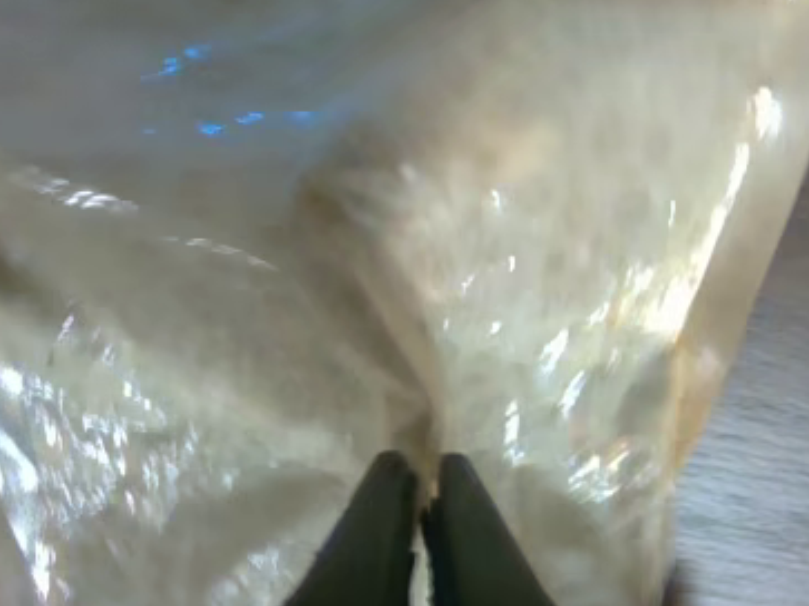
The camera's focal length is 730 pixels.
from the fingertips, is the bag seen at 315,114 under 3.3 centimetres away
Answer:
no
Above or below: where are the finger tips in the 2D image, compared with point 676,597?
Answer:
above
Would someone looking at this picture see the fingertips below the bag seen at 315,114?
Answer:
yes
